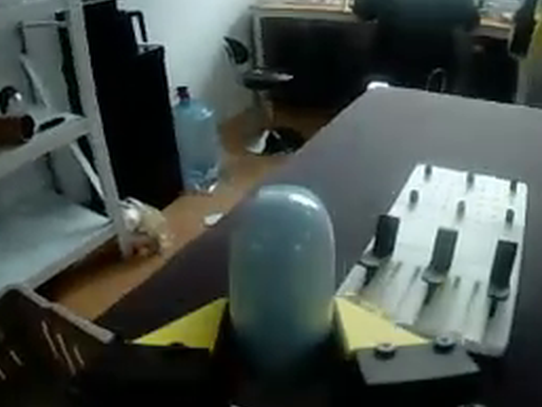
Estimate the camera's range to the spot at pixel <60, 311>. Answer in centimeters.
~27.6cm
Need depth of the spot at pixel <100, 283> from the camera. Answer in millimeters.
~1529mm
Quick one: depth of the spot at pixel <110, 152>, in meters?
~1.740m
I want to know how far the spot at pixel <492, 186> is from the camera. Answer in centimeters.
~52.4cm
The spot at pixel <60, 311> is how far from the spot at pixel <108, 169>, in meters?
~1.309m
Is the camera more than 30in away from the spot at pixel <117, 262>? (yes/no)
yes
